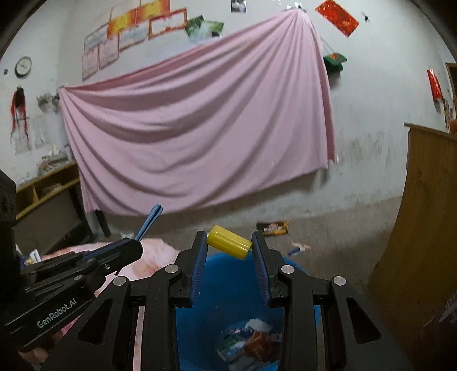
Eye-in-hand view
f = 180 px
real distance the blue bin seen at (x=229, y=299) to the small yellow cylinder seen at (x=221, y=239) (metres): 0.354
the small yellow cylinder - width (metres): 0.015
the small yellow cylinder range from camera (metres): 0.117
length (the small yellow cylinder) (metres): 0.029
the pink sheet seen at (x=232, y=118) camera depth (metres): 0.935
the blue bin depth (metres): 0.377
